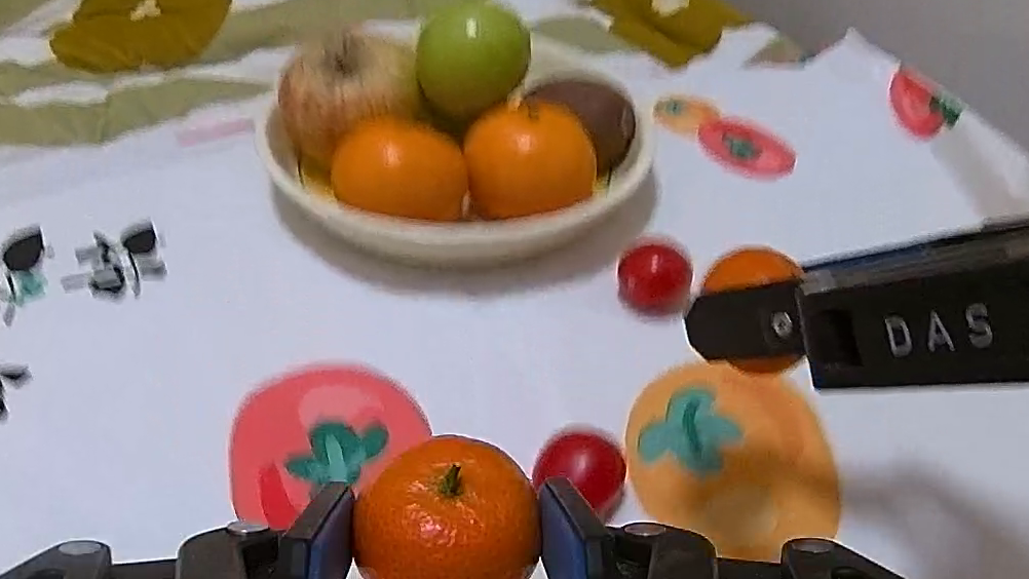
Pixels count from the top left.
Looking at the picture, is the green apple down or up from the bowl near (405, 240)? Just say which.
Up.
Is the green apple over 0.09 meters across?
Nope.
